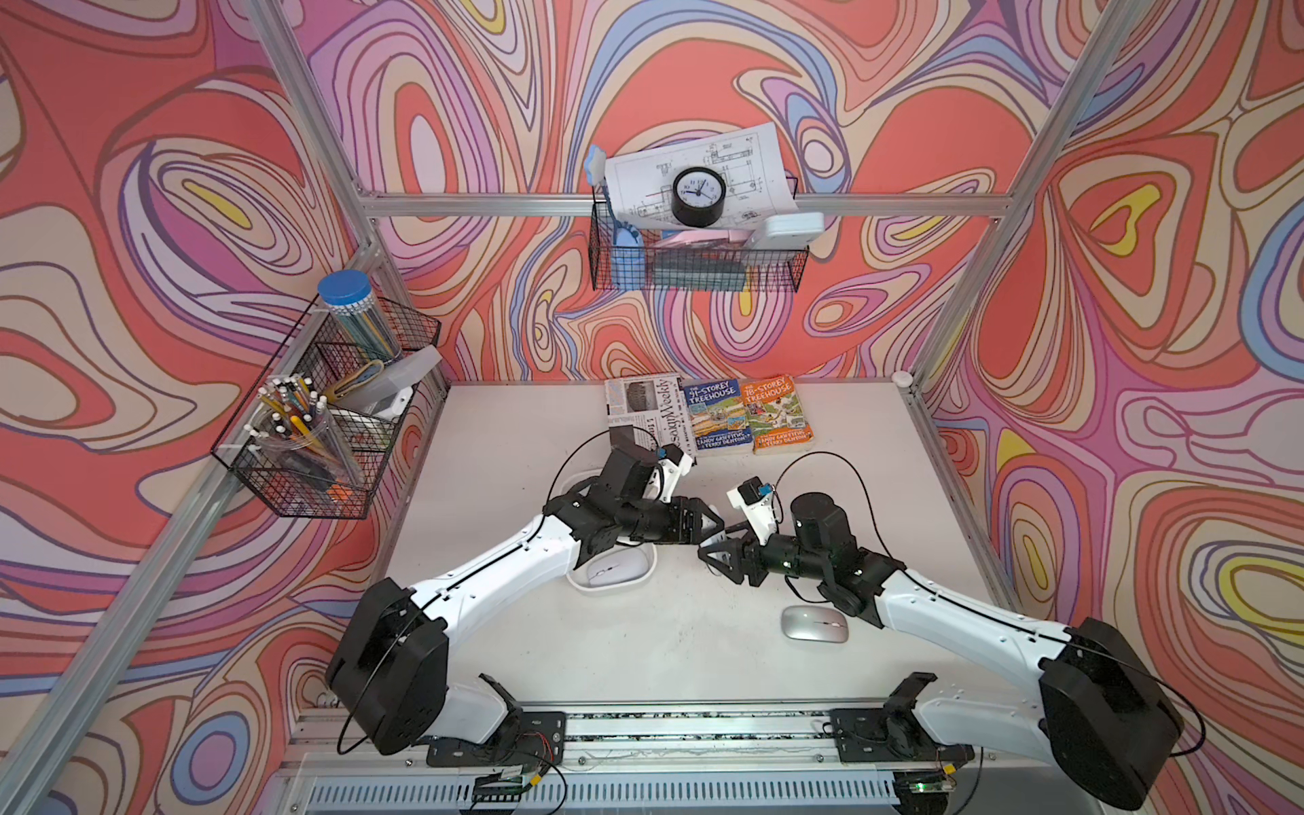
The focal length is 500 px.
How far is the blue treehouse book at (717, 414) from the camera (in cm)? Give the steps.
Opposite edges: (690, 420), (744, 409)
Actual size ~ 12.5 cm
Size in the image = sqrt((744 - 690)**2 + (420 - 409)**2) = 55 px
Distance = focal length * actual size / size in the image = 500 * 12.5 / 55 = 113.6 cm
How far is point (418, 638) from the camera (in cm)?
41.6
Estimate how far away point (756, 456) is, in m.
1.083
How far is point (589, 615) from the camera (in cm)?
88.1
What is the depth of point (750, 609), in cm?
87.9
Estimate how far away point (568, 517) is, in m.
0.586
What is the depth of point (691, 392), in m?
1.181
